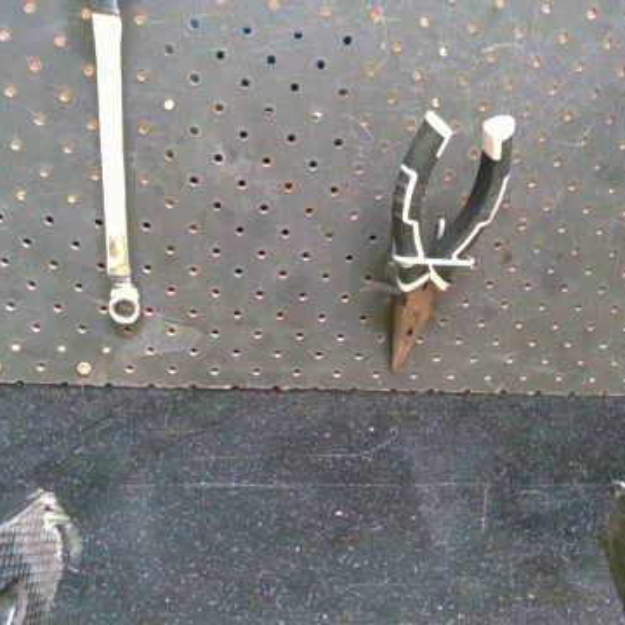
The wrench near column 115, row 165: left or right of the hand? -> Left
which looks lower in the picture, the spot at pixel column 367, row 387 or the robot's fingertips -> The robot's fingertips
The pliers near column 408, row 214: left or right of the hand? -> Right
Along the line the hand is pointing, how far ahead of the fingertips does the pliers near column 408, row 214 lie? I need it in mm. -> 218mm
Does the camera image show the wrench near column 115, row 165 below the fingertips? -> No
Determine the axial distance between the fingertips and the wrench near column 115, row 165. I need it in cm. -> 23.5cm
